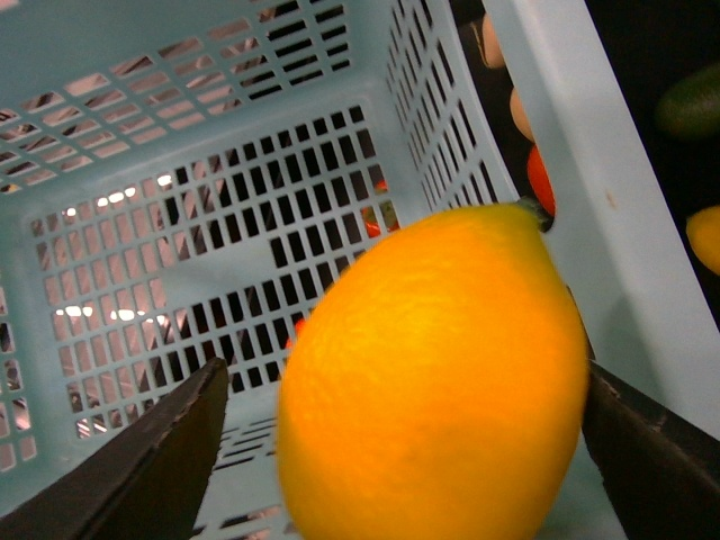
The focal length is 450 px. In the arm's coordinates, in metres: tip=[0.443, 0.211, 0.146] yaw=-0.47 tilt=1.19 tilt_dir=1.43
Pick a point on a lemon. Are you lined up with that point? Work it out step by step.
Lemon: at (433, 370)
Where the gripper would land if lowered vertically: (395, 375)
Offset right in the image ≈ 0.018 m
Offset up in the image ≈ -0.007 m
Image right, in the arm's axes = (cos(yaw), sin(yaw)) = (cos(-0.47), sin(-0.47)) = (0.892, -0.453)
Image up, in the arm's axes = (-sin(yaw), cos(yaw)) = (0.453, 0.892)
Move = offset right × image right + offset up × image up = 0.018 × (0.892, -0.453) + (-0.007) × (0.453, 0.892) = (0.013, -0.014) m
Target = tip + move = (0.443, 0.211) + (0.013, -0.014) = (0.456, 0.197) m
Distance to move = √(0.013² + (-0.014)²) = 0.019 m
Lined up (within 0.02 m)? 0.019 < 0.02, so yes
